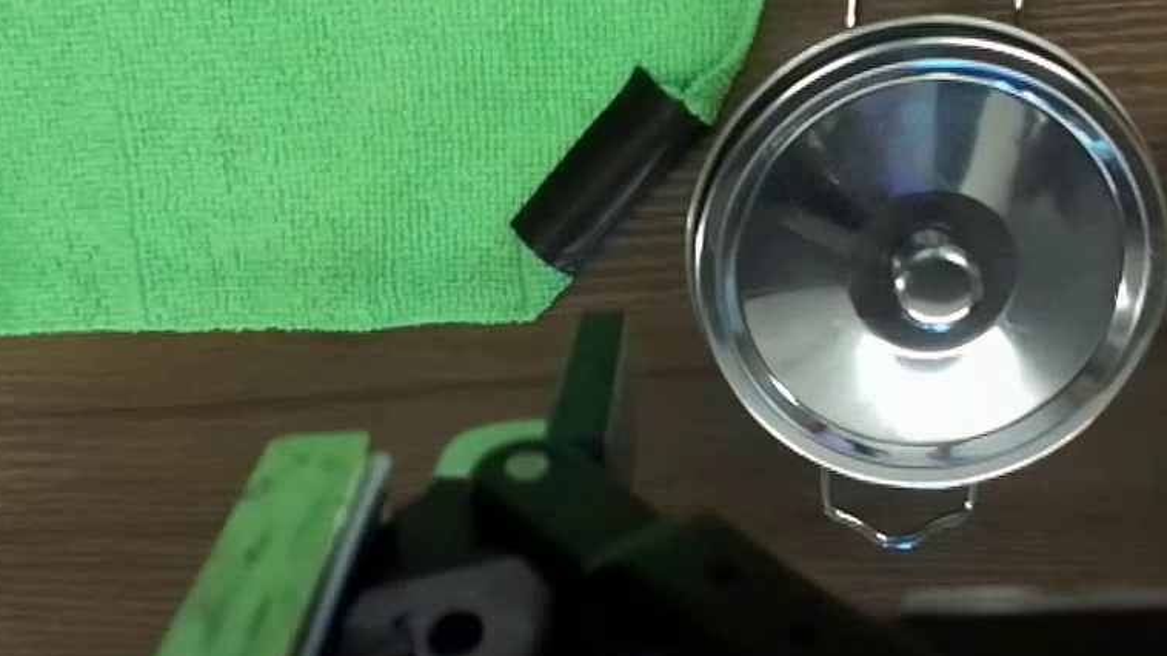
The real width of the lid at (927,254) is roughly 10.0 cm.
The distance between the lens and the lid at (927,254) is 24.4 cm.
